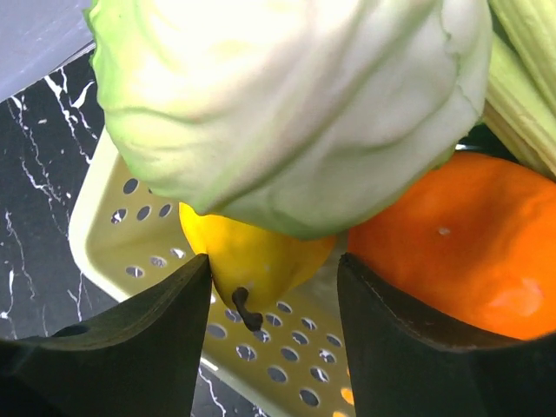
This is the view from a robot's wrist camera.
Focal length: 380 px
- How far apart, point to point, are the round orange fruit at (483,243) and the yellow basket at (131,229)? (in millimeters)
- Roughly 142 mm.
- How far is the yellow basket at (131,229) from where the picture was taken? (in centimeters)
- Roughly 17.0 cm.
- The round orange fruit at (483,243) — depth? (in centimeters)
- Roughly 12.0 cm.
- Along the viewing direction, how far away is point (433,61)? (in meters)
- Roughly 0.074 m.
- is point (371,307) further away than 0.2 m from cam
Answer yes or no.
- No.
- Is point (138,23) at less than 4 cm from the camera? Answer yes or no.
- No.
